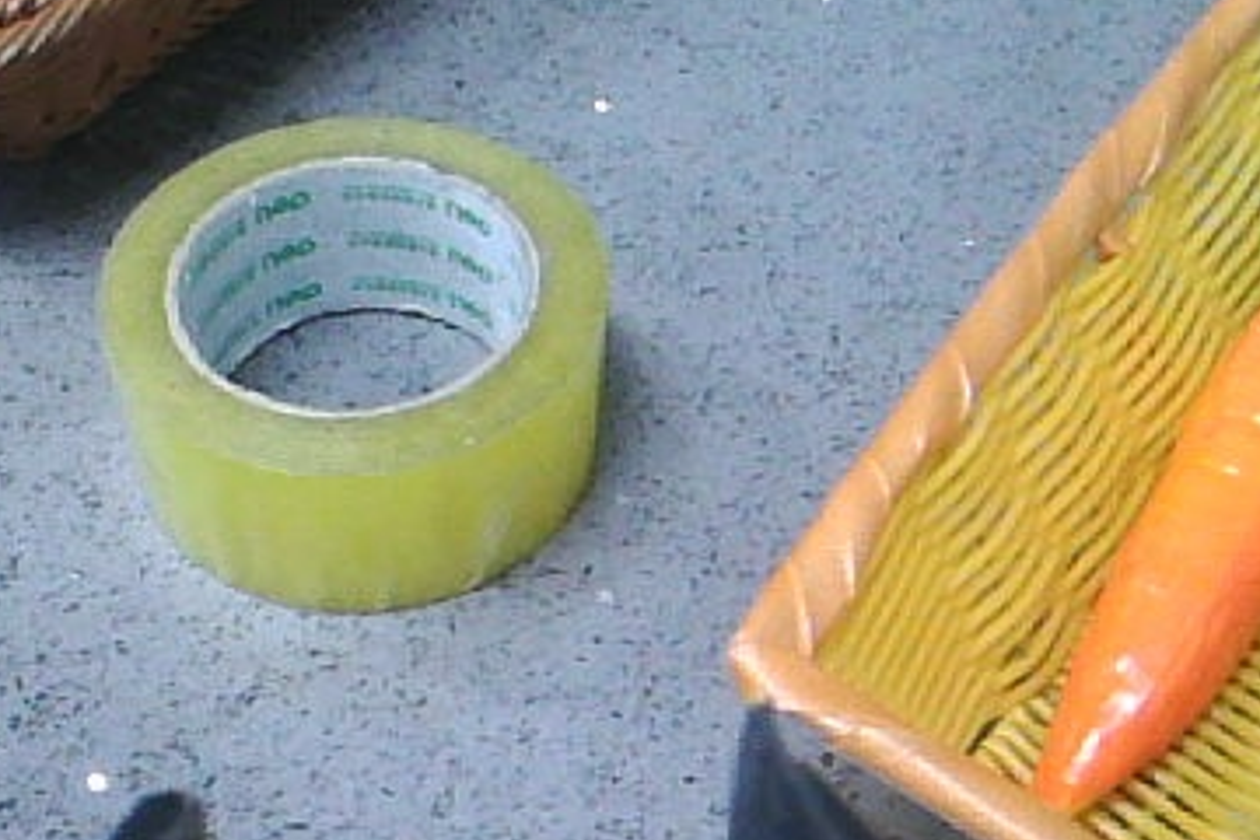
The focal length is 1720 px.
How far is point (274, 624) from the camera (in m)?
0.374
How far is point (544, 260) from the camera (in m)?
0.377
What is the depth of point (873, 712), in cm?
27.3
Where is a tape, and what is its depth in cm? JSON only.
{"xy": [404, 502], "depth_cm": 34.8}
